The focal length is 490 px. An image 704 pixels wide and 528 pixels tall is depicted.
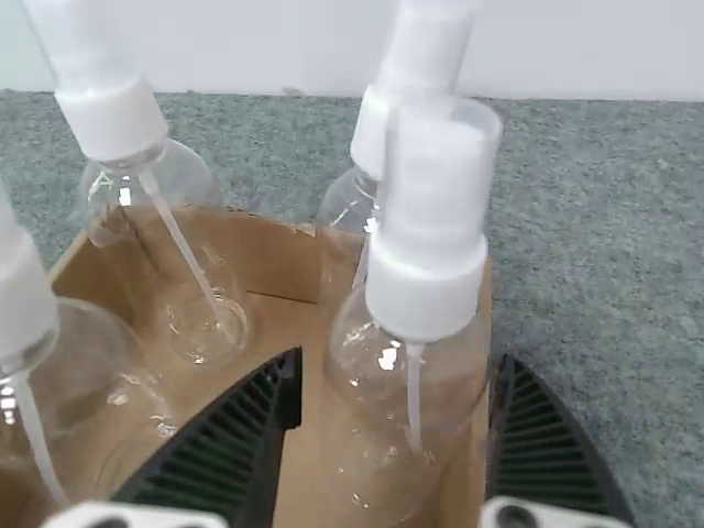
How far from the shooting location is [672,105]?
1.168 ft

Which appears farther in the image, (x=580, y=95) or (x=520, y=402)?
(x=580, y=95)

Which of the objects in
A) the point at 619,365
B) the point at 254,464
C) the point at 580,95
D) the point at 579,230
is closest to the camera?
the point at 254,464

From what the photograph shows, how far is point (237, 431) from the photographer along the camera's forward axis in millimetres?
96

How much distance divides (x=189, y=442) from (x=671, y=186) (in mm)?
314

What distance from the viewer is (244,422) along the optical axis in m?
0.100

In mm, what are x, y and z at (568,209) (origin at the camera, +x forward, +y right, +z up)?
(288, 120, 32)

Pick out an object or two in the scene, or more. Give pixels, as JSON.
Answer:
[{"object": "capped bottle", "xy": [426, 241]}]

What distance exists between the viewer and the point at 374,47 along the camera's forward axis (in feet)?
1.076

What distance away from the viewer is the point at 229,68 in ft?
1.112

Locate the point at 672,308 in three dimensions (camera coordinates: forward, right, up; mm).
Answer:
(244, 152, -21)

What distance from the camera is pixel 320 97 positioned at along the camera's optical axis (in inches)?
13.98

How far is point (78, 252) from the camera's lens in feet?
0.607

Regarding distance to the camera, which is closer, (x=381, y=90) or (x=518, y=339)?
(x=381, y=90)

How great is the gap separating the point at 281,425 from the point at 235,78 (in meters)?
0.295

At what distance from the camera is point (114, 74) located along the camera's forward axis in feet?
0.401

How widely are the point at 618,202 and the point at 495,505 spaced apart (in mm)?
263

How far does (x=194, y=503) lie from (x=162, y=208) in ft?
0.311
